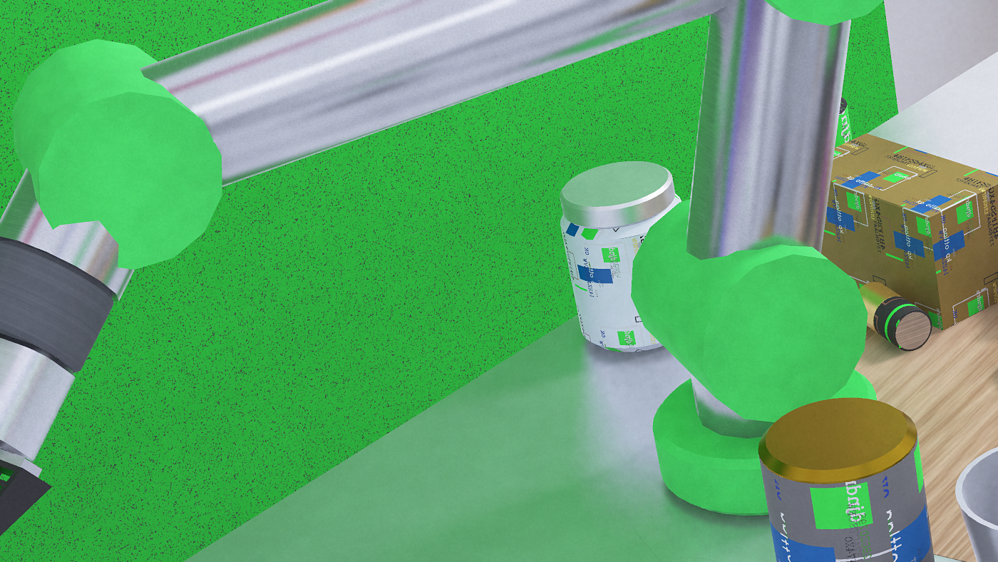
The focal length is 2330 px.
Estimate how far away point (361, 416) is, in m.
1.597
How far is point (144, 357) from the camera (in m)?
1.462
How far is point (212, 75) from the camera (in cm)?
117.9
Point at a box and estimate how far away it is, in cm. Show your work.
Location: (914, 227)
Edge pixels: (894, 292), (938, 156)
Size in the image = sqrt((938 - 894)^2 + (292 - 156)^2) = 143 px
True size: about 8.8 cm
Depth = focal length * true size / size in the image = 2330 * 8.8 / 143 = 143.4 cm
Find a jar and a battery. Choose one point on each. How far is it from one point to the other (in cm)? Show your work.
Jar: pixel (611, 244), depth: about 140.5 cm
Battery: pixel (895, 317), depth: about 136.5 cm
Gap in the image plane: about 17.0 cm
Depth gap = 140.5 - 136.5 = 4.0 cm
Straight-line distance = sqrt(gap in the image plane^2 + depth gap^2) = sqrt(17.0^2 + 4.0^2) = 17.5 cm
